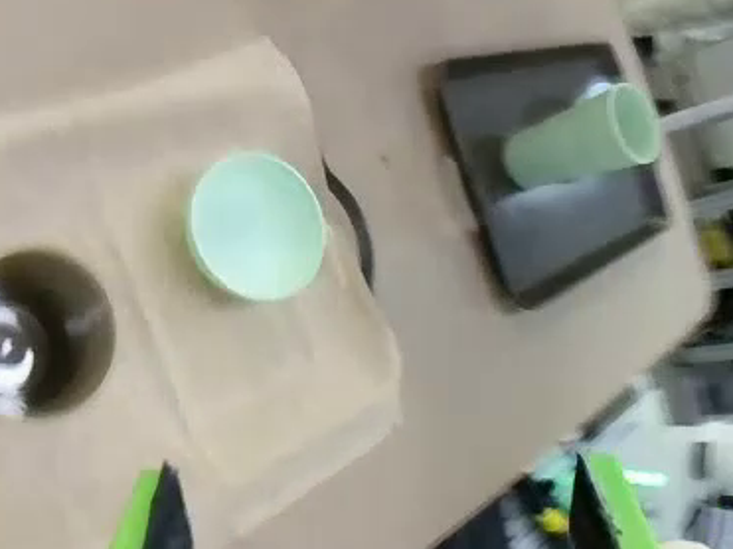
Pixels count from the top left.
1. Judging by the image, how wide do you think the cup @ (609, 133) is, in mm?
75 millimetres wide.
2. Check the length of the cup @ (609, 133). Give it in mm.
around 176 millimetres
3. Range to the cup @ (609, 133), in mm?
The depth is 683 millimetres.
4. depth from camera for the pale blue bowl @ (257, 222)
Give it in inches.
It's about 21.1 inches away.
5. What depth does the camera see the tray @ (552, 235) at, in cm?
84.3 centimetres or so.
